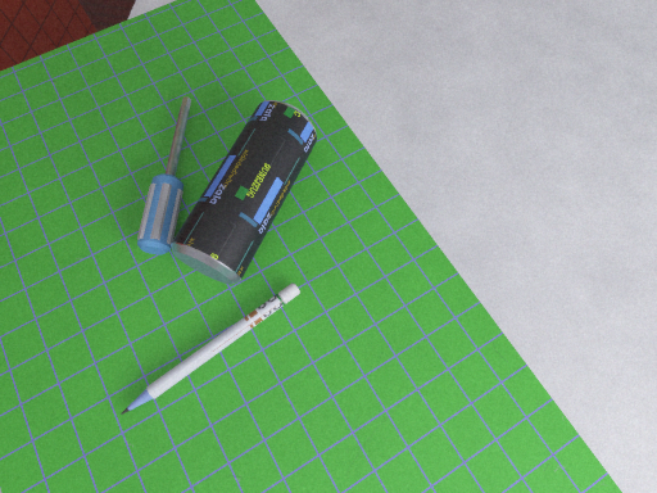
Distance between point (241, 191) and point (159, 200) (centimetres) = 7.2 centimeters
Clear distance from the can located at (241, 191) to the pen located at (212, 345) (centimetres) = 2.2 centimeters
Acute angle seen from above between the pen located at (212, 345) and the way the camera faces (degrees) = 53 degrees
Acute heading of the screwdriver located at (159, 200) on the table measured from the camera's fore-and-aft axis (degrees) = 3 degrees
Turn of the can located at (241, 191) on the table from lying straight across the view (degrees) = 66 degrees
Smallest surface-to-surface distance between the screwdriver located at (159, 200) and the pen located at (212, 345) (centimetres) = 7.4 centimeters
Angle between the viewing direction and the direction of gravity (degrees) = 21 degrees
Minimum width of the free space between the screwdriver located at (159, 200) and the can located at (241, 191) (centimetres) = 1.1 centimeters
